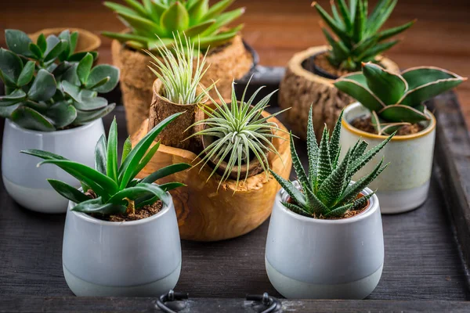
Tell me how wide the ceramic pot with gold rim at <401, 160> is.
approximately 69 mm
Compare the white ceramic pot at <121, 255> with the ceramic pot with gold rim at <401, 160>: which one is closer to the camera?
the white ceramic pot
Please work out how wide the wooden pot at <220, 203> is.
approximately 104 mm
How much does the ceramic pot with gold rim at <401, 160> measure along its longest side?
approximately 98 mm
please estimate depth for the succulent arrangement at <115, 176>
approximately 715 mm
